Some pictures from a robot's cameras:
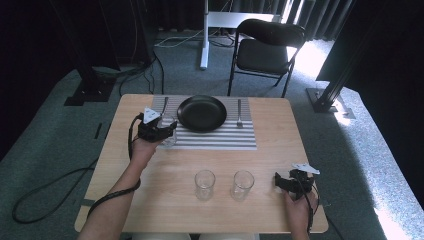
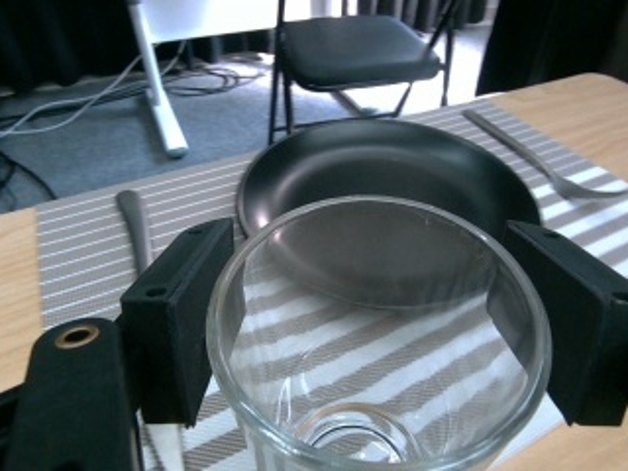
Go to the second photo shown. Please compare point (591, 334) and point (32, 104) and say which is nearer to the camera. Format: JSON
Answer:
{"value": "point (591, 334)"}
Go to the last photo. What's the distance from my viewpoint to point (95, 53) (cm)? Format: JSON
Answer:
{"value_cm": 177.3}
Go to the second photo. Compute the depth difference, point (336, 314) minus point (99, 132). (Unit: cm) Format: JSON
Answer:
{"value_cm": -143.0}
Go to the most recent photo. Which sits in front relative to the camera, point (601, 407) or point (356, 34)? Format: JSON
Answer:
{"value": "point (601, 407)"}
